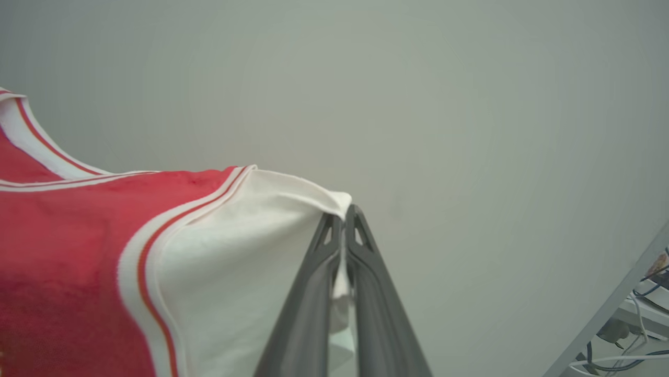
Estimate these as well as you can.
Query: Find the real distance, not the image one, between the spot at <301, 17> and the spot at <267, 37>.
Result: 5.0 centimetres.
Query: Estimate the camera's range to the spot at <267, 37>.
Result: 32.5 centimetres.
Query: Could you estimate how far the spot at <301, 17> is from the camera?
Result: 32.2 centimetres.
